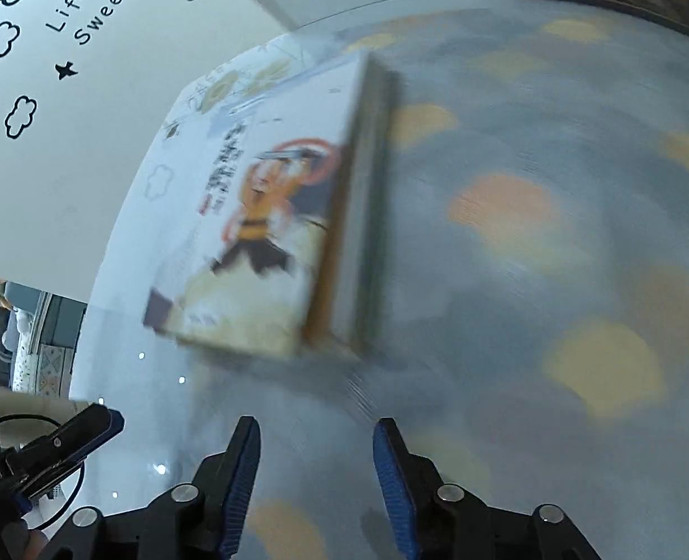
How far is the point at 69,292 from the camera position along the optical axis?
3.431ft

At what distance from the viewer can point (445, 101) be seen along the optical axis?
7.71 inches

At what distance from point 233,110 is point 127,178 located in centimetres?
120.9

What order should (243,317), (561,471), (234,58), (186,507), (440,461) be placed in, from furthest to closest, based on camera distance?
(234,58), (243,317), (440,461), (561,471), (186,507)

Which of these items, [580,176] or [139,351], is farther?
[139,351]

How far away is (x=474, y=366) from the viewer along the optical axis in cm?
13.6

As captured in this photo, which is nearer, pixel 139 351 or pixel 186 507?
pixel 186 507

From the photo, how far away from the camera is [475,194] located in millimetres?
163

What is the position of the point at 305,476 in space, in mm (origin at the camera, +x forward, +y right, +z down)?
(155, -19, 100)

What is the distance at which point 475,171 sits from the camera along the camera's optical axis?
0.168m

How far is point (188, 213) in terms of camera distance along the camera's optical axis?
23.9 centimetres

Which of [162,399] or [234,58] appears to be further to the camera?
[234,58]

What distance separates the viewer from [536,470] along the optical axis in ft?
0.350

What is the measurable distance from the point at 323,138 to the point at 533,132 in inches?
4.60

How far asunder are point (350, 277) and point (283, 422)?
0.086m

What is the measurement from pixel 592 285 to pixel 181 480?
0.920 feet

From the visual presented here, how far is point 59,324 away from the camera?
1074 millimetres

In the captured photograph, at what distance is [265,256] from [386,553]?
0.156m

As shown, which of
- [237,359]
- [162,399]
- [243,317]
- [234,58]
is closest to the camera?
[243,317]

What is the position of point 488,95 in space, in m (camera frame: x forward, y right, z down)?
(0.181, 0.091, -0.119)

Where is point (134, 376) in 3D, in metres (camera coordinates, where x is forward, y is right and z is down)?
(0.278, -0.201, 0.087)

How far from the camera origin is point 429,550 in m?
0.054

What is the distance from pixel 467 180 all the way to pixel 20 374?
1817 millimetres
